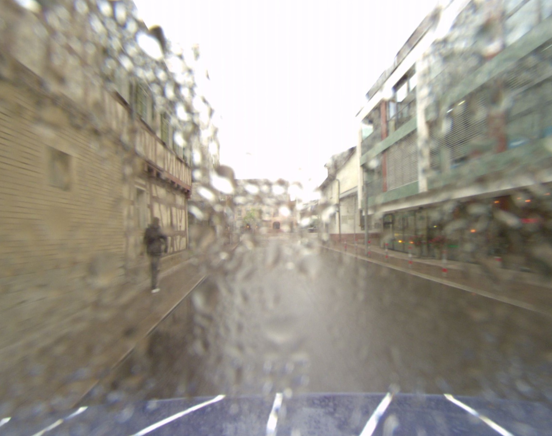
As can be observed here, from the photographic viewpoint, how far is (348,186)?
2799cm

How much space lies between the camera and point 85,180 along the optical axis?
20.9 ft

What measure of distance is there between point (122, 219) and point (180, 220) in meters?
6.13

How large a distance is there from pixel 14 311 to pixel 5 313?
160 millimetres

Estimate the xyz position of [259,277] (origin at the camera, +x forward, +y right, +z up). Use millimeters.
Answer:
(10592, -531, -1932)

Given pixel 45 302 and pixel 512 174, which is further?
pixel 512 174

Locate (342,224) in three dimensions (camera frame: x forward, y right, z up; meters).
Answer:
(27.81, 5.75, -0.60)

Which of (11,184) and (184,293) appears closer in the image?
(11,184)

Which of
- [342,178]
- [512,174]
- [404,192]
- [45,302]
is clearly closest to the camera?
[45,302]

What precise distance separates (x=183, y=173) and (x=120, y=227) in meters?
6.72

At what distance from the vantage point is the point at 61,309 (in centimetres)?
532

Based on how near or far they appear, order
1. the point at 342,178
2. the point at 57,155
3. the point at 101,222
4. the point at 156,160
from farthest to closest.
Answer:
the point at 342,178
the point at 156,160
the point at 101,222
the point at 57,155

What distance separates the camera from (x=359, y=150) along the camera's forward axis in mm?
22212

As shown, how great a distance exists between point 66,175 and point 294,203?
6902 cm

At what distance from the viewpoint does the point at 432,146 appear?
525 inches

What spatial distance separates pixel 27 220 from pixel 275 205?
6582 cm

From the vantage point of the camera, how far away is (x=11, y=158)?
448 centimetres

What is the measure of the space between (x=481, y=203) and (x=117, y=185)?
526 inches

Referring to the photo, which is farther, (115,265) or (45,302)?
(115,265)

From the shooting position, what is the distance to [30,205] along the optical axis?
4817 mm

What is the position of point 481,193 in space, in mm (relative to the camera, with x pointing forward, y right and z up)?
(10435, 6609, 765)

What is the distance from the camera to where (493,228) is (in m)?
13.4

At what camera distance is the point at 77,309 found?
228 inches
